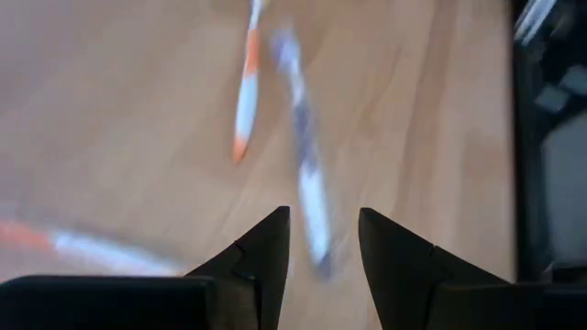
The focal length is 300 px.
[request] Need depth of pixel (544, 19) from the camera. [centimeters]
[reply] roughly 35.4 cm
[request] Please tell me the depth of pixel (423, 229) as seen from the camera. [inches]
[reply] roughly 7.9 in
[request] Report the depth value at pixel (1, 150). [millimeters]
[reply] roughly 162 mm
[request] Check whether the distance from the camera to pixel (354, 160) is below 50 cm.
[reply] yes
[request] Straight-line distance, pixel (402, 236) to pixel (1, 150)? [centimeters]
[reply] roughly 21.0 cm
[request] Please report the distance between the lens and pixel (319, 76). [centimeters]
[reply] roughly 24.7 cm
